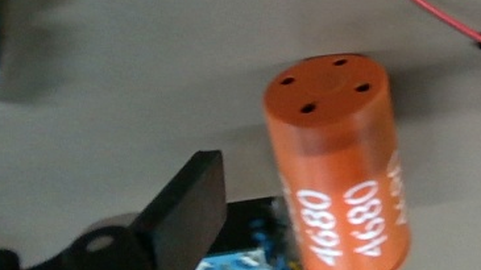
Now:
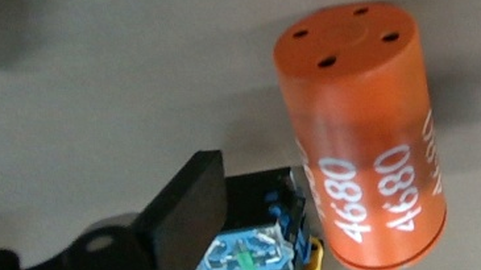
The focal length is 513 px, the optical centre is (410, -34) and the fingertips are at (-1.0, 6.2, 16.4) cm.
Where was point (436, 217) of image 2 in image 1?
[401, 245]
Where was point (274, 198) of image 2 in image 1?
[258, 224]
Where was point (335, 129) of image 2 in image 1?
[313, 165]
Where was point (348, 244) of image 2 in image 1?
[321, 267]
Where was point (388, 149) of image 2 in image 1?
[358, 184]
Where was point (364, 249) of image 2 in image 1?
out of view
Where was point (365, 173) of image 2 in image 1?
[338, 204]
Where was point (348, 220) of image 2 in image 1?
[322, 245]
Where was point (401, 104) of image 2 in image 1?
[370, 145]
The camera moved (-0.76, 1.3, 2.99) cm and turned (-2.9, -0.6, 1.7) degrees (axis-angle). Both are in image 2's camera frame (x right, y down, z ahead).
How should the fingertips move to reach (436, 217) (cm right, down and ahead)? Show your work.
Same point in image 1: (401, 245)
Lens distortion: small
Corrected for the turn = (401, 245) rotated by (2.9, 0.6, -1.7) degrees = (414, 212)
Parallax in x = 414 - 436 = -22 px
Pixels from centre = 414 - 410 = 4 px
Depth = (focal length * move right - pixels from centre * move ahead) / parallax = (513 * (-0.76) - 4 * 2.99) / (-22) = (-389.88 - 11.96) / (-22) = -401.84 / (-22) = 18.3 cm
Right of the camera ≈ 1.0 cm
Down from the camera ≈ 9.1 cm
From the fingertips = (right, down, depth) - fingertips = (1.0, 9.1, 18.3) - (-1.0, 6.2, 16.4) = (2.0, 2.9, 1.9) cm
Between the fingers? no
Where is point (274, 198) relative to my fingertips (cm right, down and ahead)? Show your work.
Same point in image 1: (258, 224)
Lens distortion: small
Corrected for the turn = (258, 224) rotated by (2.9, 0.6, -1.7) degrees = (274, 196)
Parallax in y = 196 - 198 = -2 px, too small to triangulate
Depth by eye ≈ 19.4 cm
Right of the camera = (x - centre x) * depth / focal length = (274 - 410) * 19.4 / 513 = -5.1 cm
Down from the camera = (y - centre y) * depth / focal length = (198 - (-34)) * 19.4 / 513 = 8.8 cm
From the fingertips = (right, down, depth) - fingertips = (-5.1, 8.8, 19.4) - (-1.0, 6.2, 16.4) = (-4.1, 2.6, 3.0) cm
Between the fingers? no
